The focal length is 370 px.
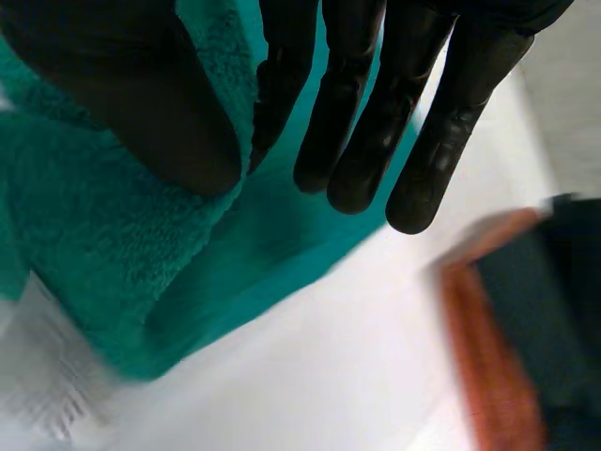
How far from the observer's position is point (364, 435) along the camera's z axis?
221mm

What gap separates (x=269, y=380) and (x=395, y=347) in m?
0.11

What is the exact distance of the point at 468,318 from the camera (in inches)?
11.31

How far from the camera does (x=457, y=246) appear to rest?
0.34 meters

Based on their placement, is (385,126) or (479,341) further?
(479,341)

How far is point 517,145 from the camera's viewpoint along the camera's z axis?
507 millimetres

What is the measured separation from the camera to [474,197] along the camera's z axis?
377 millimetres

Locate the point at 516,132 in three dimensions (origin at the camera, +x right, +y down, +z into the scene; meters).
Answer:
(0.305, -0.125, 0.512)

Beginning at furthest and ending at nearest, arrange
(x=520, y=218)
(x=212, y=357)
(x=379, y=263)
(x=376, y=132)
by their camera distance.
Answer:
(x=520, y=218) > (x=379, y=263) > (x=212, y=357) > (x=376, y=132)

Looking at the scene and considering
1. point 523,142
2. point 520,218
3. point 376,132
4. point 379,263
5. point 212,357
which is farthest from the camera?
point 523,142

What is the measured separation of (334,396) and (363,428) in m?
0.03

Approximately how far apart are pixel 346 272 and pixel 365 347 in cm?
4.9

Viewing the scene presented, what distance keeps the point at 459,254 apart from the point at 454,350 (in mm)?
87

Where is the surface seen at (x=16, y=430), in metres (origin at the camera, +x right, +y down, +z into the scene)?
(-0.095, 0.070, 0.124)

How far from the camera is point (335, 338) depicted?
221mm

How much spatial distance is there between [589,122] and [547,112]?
2.20 inches

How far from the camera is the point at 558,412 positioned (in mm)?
260

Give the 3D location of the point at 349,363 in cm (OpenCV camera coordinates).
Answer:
(3.2, 8.6, 22.5)

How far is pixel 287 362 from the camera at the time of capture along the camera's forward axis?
0.645ft

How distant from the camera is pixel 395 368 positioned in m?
0.25

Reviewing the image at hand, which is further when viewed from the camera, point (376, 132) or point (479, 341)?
point (479, 341)

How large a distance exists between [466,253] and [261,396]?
0.24m

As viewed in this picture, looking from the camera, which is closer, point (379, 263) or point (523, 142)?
point (379, 263)
